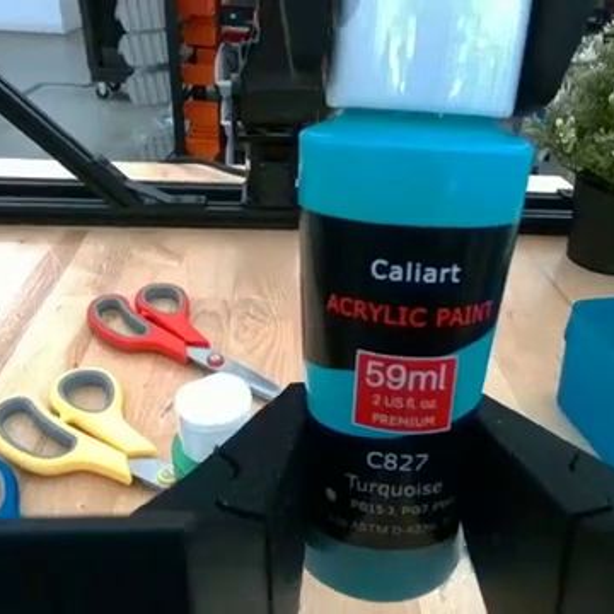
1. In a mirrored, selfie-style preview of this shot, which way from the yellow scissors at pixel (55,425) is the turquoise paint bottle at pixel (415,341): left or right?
Left
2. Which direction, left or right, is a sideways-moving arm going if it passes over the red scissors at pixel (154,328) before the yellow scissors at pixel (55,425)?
Left
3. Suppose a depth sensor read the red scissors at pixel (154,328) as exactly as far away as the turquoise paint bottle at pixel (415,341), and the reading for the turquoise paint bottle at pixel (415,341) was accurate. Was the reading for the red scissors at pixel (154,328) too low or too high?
Too low
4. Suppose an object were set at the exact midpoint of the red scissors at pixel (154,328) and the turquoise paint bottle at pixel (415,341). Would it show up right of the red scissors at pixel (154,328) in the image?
Yes
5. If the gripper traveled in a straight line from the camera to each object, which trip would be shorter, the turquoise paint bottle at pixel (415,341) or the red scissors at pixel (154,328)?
The turquoise paint bottle
